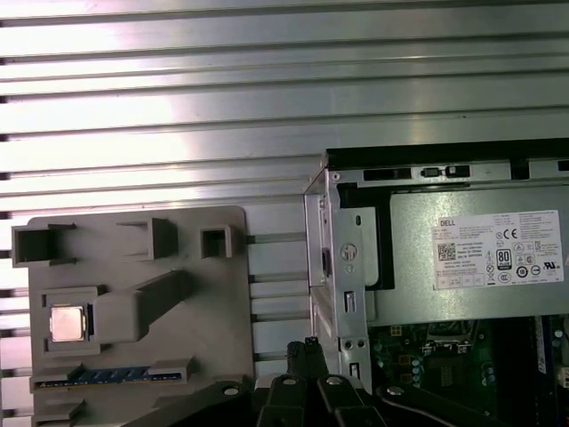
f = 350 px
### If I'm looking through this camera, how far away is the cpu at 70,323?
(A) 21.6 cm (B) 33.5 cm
(B) 33.5 cm

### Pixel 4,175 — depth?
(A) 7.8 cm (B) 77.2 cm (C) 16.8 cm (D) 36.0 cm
(D) 36.0 cm

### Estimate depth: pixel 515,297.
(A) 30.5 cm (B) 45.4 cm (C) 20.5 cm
(C) 20.5 cm

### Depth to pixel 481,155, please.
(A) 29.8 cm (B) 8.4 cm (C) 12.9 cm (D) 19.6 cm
(D) 19.6 cm

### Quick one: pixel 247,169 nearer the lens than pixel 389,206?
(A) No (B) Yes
(A) No

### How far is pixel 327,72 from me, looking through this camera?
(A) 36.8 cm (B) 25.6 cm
(A) 36.8 cm

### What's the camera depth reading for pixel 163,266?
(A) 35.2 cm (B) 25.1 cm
(A) 35.2 cm

